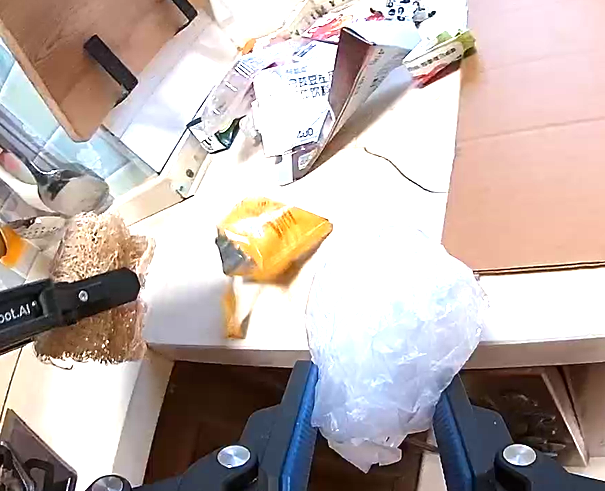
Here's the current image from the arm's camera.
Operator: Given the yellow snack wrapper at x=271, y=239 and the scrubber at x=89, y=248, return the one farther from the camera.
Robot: My answer is the yellow snack wrapper.
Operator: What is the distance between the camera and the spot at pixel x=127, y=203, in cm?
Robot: Around 55.2 cm.
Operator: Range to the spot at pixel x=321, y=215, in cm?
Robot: 33.0 cm from the camera.
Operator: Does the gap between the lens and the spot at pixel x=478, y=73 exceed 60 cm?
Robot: No.
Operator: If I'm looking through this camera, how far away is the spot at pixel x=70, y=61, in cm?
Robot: 36.7 cm.
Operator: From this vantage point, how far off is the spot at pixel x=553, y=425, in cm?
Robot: About 33.9 cm.
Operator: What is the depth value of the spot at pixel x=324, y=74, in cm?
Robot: Its depth is about 39.4 cm.
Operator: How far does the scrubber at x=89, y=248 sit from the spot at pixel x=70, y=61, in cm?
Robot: approx 26.2 cm
